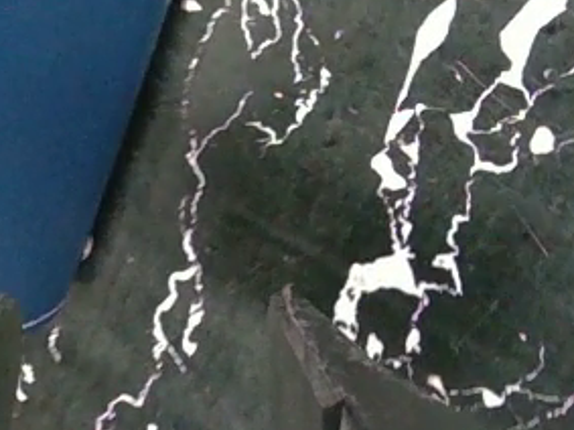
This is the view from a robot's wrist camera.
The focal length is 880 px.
Query: The point at column 100, row 289 is how far from the camera?
Options: 20.7 centimetres | 33.5 centimetres
Result: 20.7 centimetres
Query: The point at column 147, row 145 is how far from the camera?
Options: 41.0 centimetres | 88.3 centimetres | 19.0 centimetres
Result: 19.0 centimetres
Query: The point at column 337, row 406 is how far from the camera?
Options: 17.6 centimetres | 9.3 centimetres | 5.0 centimetres
Result: 9.3 centimetres
Query: The point at column 266, row 258 is how far from the camera?
Options: 13.0 centimetres | 18.7 centimetres
Result: 18.7 centimetres
